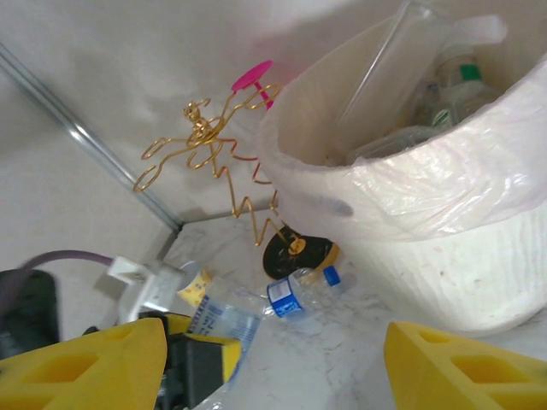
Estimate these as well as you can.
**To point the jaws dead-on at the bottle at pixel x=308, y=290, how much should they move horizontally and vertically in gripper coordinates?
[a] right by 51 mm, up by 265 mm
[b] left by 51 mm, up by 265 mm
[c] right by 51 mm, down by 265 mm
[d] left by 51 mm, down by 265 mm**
c

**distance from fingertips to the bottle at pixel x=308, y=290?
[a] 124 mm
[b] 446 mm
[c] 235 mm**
b

